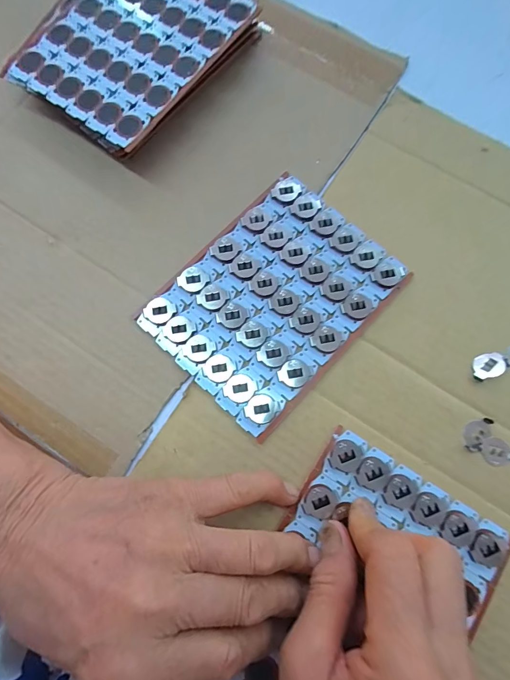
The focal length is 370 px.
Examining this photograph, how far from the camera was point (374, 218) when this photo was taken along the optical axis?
0.259 m

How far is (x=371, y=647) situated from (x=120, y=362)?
19.3 centimetres

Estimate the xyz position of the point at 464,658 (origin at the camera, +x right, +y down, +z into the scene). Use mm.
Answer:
(81, 124, 142)

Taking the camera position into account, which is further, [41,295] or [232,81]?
[232,81]

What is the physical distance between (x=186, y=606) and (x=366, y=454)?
4.87 inches

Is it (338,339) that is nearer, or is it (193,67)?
(338,339)

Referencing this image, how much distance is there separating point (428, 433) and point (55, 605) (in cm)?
20.8

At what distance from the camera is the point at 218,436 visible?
22.5cm

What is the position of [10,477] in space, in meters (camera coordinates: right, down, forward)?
(-0.115, 0.065, 0.175)

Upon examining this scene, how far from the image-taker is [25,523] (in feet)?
0.547

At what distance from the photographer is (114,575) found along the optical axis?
5.77 inches

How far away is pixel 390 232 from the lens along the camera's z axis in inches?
10.07

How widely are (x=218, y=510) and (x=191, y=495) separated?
17 millimetres

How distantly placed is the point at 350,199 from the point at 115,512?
9.53 inches

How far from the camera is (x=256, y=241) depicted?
0.251 metres

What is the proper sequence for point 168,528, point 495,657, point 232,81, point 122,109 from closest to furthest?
1. point 168,528
2. point 495,657
3. point 122,109
4. point 232,81

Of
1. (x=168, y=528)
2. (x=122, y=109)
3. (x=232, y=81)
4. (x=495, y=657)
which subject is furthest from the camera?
(x=232, y=81)

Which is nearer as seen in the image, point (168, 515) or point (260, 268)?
point (168, 515)

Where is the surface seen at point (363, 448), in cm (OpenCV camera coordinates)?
(6.5, 6.5, 22.0)

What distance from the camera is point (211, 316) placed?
23.9 cm

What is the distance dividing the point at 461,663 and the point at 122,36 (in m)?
0.403

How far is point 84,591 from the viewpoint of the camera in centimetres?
14.7

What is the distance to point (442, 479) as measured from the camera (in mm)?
216
